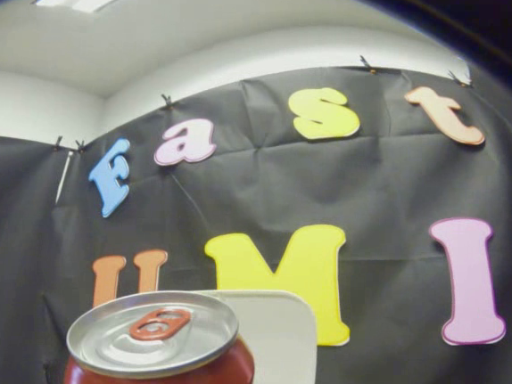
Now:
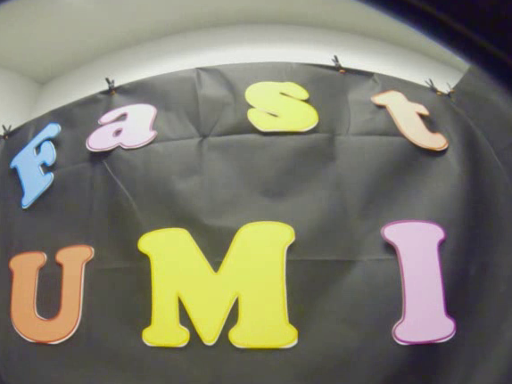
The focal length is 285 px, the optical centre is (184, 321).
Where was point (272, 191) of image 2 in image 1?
[324, 195]
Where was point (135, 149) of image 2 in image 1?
[197, 162]
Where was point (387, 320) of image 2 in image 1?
[437, 319]
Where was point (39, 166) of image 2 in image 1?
[115, 179]
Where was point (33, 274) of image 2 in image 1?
[113, 276]
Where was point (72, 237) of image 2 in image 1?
[148, 242]
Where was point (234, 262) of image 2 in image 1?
[290, 264]
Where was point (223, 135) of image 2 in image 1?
[275, 145]
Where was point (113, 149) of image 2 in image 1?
[179, 162]
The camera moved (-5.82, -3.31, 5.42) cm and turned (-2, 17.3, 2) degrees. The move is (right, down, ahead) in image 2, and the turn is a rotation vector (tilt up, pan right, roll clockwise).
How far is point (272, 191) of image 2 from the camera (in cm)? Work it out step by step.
In image 1: (324, 195)
Lens distortion: too large to triangulate
Estimated depth ≈ 55.1 cm
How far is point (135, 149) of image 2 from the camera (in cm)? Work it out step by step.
In image 1: (197, 162)
Lens distortion: too large to triangulate
Estimated depth ≈ 63.2 cm
